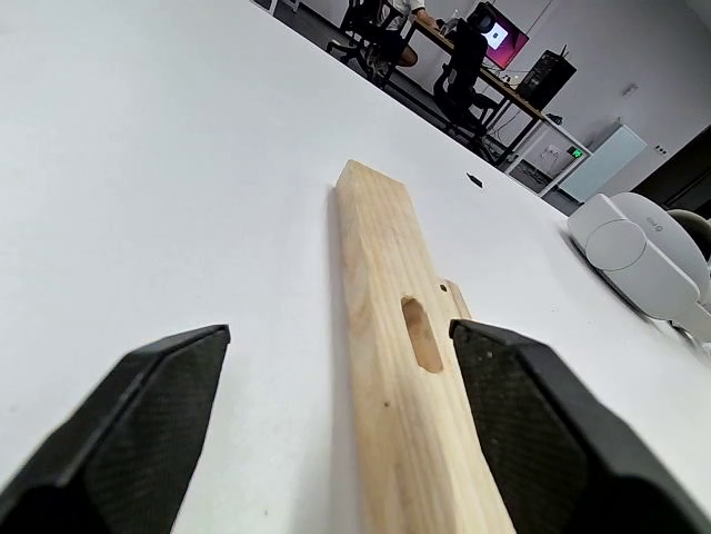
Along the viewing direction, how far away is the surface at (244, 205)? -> 171 mm.
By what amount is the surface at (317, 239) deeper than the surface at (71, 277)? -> 74 mm.
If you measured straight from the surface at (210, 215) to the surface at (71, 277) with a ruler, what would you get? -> 61 mm.
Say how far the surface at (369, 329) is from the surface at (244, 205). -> 94 mm.
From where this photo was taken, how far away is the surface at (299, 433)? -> 114 mm.
